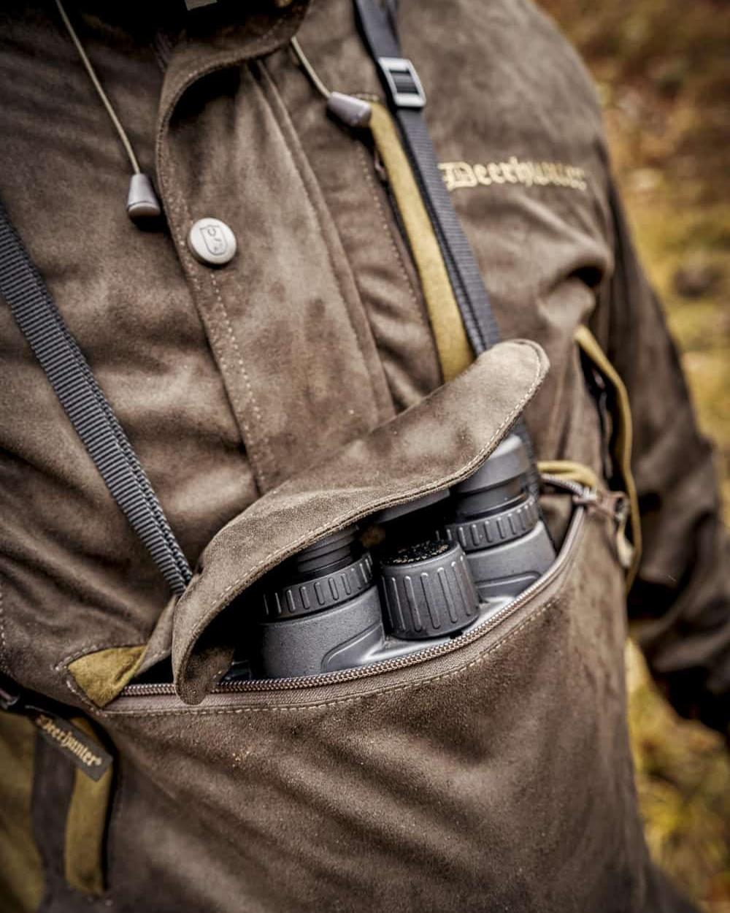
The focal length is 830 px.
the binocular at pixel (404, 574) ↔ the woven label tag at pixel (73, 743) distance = 17.5 centimetres
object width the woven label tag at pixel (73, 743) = 1.3 centimetres
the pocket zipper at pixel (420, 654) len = 20.8 centimetres
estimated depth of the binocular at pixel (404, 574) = 32.9 centimetres
